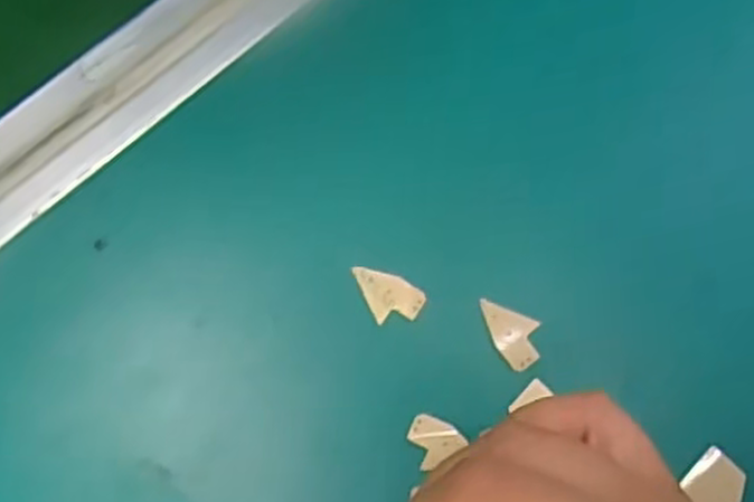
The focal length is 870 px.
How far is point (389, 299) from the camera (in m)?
0.290
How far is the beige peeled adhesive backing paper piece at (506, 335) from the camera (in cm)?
29.0
